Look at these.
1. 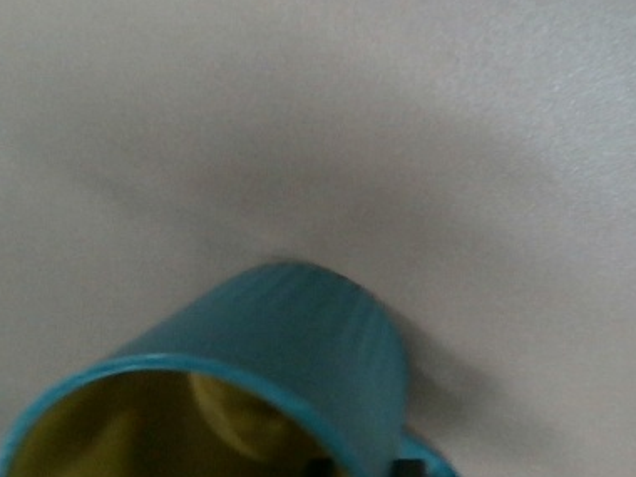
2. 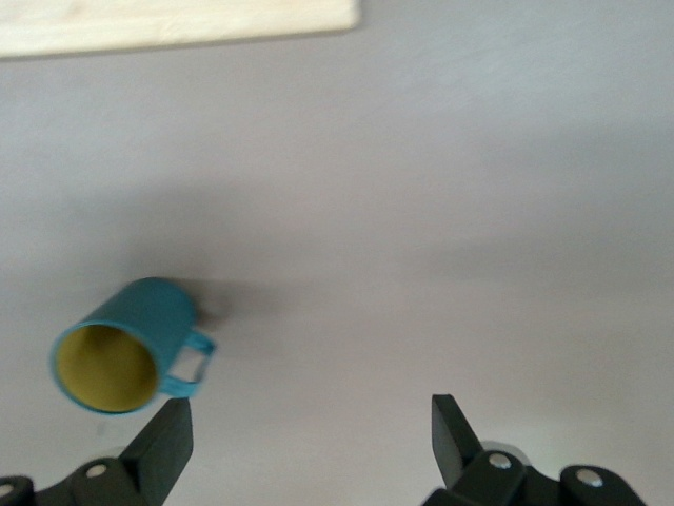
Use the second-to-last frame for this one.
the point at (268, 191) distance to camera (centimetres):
20.5
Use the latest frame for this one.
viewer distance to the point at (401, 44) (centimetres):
32.5
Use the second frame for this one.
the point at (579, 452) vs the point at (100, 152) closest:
point at (100, 152)
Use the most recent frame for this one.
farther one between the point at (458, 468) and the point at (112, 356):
point at (112, 356)
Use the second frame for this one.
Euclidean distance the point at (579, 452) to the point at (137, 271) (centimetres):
50.7
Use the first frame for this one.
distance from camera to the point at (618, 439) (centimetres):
19.5
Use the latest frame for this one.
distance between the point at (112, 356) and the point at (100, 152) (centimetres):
17.2
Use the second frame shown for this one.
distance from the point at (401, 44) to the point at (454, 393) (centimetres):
33.7
